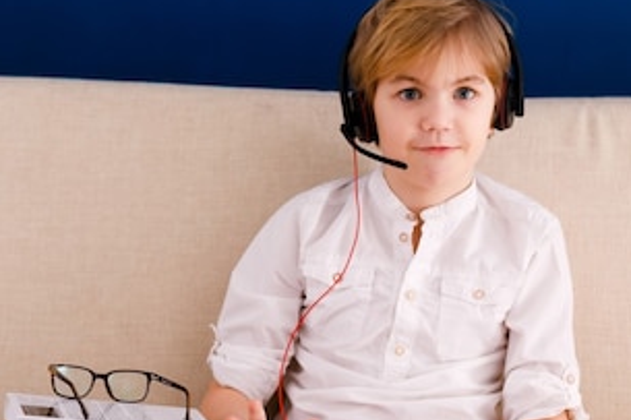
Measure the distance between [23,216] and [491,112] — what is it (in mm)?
704

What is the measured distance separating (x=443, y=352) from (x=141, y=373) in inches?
15.4

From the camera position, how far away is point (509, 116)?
7.24ft

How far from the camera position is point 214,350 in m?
2.22

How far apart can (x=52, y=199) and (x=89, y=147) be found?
0.31 feet

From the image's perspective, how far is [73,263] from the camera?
2.36 m

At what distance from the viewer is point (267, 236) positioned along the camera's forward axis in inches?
88.8

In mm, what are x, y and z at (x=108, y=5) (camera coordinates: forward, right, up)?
(2832, -356, 352)

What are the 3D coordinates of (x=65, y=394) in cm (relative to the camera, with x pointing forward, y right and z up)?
(210, -32, -24)

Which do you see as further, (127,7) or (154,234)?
(127,7)

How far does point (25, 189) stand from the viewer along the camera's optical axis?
94.2 inches

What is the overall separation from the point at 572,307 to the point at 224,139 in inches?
22.2

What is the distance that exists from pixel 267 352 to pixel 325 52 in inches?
30.4

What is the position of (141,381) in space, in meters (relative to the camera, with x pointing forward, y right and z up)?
(2.23, -0.24, -0.23)

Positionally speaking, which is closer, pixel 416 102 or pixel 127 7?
pixel 416 102

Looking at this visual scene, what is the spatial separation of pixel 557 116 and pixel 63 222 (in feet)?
2.42

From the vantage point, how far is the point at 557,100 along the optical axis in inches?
96.8

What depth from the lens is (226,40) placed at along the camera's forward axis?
9.27ft

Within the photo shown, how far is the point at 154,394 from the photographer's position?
2304 millimetres

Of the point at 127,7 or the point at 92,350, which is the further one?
the point at 127,7

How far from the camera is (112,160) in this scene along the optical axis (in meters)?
2.40
